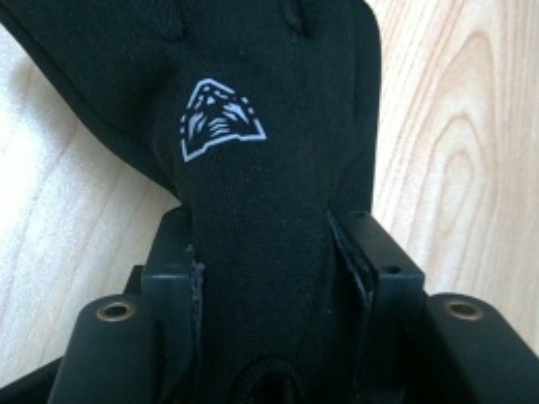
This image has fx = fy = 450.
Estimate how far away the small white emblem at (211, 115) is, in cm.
8.6
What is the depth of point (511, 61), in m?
0.161
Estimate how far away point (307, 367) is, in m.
0.082
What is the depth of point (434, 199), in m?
0.140
